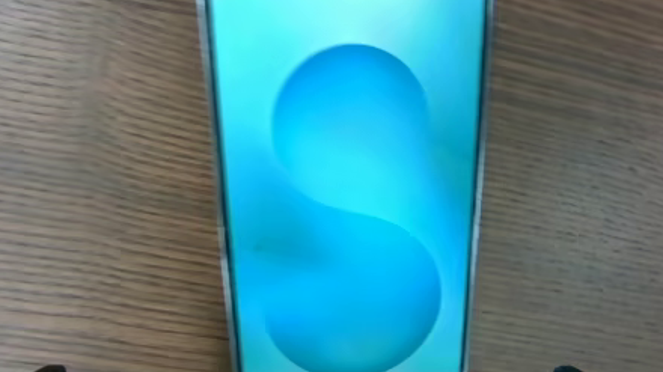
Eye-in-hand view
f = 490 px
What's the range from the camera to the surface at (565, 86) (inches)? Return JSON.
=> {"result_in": 5.5}
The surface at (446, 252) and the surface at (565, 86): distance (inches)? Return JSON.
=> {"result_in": 2.3}
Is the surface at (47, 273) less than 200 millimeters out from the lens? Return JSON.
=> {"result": true}
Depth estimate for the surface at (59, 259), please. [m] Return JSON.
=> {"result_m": 0.130}
